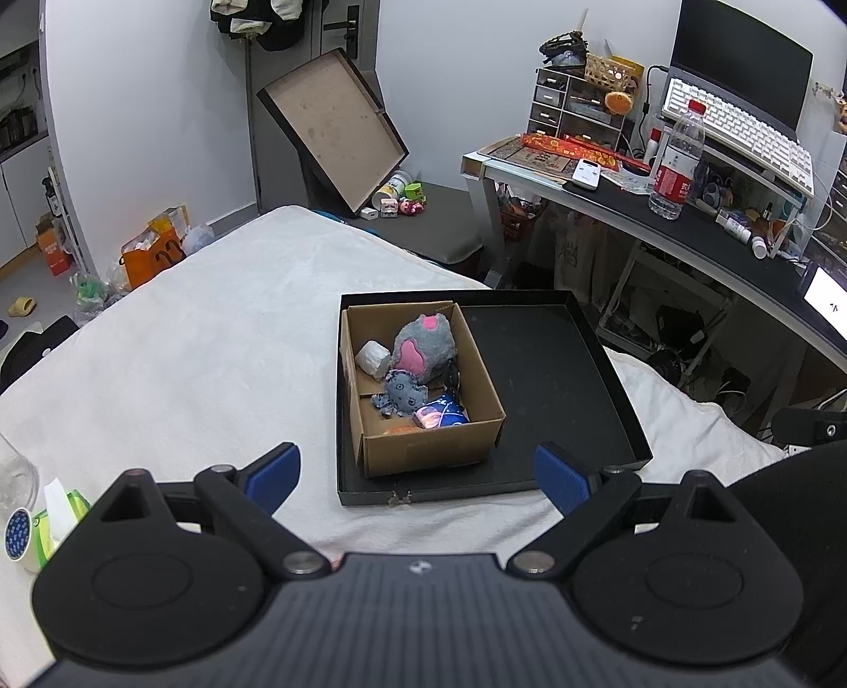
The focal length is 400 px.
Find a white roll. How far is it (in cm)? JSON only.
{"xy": [371, 359], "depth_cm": 52.9}
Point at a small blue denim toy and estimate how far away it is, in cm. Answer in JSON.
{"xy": [401, 397], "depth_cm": 50.4}
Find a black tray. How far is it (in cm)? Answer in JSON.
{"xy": [560, 390], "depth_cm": 56.6}
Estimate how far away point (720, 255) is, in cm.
49.7
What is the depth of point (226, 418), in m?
0.490
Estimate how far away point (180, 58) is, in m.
1.049
